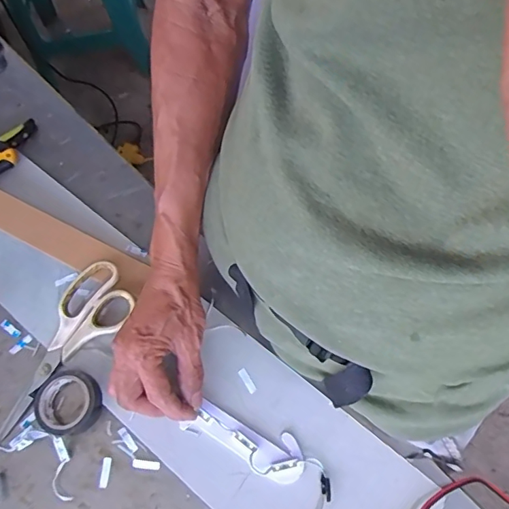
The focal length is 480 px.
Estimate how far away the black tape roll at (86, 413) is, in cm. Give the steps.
Endpoints: (33, 403), (102, 403)
Actual span: about 6.5 cm
Span in pixels = 102 - 33 = 69 px
Distance from the camera = focal length * actual span / span in pixels = 480 * 6.5 / 69 = 45.2 cm
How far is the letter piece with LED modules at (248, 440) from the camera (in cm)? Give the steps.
Endpoints: (197, 417), (299, 477)
Actual span: about 10.8 cm
Span in pixels = sqrt((299 - 197)^2 + (477 - 417)^2) = 118 px
Distance from the camera = focal length * actual span / span in pixels = 480 * 10.8 / 118 = 43.9 cm
